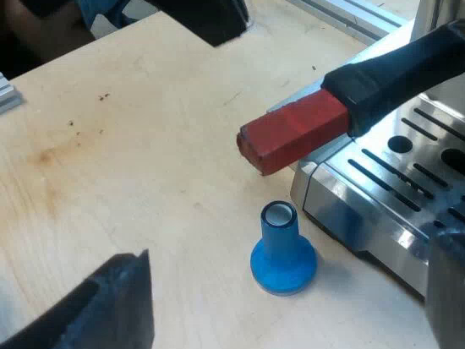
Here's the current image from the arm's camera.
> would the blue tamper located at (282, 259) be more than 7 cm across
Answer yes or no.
No.
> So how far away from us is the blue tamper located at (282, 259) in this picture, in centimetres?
36.8 cm.
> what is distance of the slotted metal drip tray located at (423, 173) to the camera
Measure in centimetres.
38.2 cm.
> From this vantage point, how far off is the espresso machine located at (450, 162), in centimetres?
38.8 cm.
